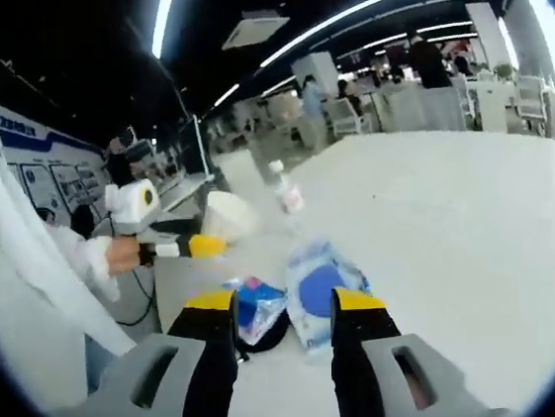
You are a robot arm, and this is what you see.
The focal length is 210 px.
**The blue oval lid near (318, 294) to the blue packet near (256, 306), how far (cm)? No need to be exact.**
10

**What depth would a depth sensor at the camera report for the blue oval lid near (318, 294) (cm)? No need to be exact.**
31

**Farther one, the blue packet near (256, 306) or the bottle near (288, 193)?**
bottle

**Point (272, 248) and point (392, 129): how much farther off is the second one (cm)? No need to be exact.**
296

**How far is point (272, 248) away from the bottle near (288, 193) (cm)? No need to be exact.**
14

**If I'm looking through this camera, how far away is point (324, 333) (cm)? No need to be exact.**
24

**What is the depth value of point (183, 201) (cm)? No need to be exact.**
71

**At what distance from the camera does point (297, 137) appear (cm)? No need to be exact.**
487

